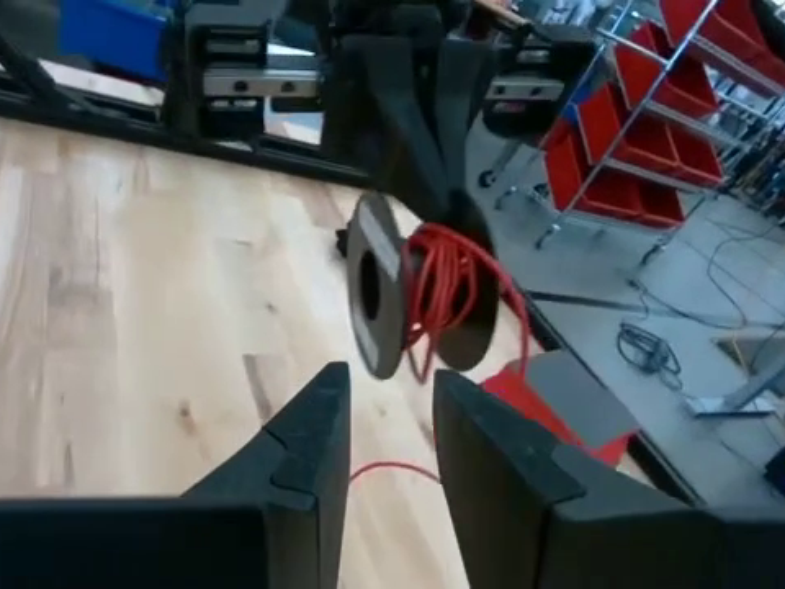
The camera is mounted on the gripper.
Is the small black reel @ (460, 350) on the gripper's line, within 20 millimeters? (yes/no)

no

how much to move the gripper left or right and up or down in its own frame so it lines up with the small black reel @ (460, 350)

right by 30 millimeters, down by 28 millimeters

